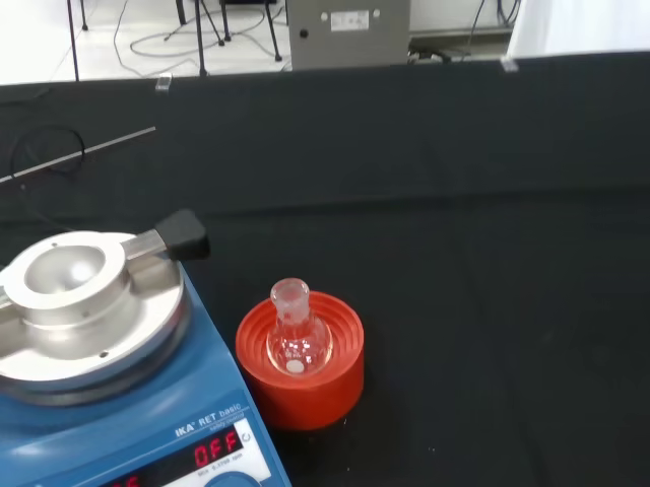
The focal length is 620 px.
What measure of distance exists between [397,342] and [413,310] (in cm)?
3.9

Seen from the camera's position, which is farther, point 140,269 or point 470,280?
point 470,280

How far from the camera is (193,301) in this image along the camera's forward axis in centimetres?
47.2

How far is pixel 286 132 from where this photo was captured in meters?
0.773

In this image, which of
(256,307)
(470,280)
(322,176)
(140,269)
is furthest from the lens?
(322,176)

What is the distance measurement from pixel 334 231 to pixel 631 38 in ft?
3.717

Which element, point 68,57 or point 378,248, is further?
point 68,57

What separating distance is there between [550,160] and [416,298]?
27.5 cm

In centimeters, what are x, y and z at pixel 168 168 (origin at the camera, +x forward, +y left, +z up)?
(71.8, 18.4, 8.8)

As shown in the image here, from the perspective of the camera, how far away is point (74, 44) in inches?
100.78

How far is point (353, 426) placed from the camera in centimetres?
45.1

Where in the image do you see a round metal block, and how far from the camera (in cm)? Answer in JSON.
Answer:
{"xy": [81, 303], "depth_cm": 39.3}

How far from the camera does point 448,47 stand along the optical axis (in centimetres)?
258.0

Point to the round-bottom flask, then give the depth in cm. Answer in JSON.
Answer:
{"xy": [297, 334], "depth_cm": 43.7}

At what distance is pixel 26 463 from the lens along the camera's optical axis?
37.1 cm

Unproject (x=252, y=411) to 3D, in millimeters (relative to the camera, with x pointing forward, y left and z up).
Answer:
(397, 48, -107)

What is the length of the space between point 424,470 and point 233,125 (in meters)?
0.513

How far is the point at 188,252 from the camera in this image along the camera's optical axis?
437mm

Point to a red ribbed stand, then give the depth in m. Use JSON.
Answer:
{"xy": [310, 402], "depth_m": 0.430}

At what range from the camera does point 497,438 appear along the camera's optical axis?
0.439 metres
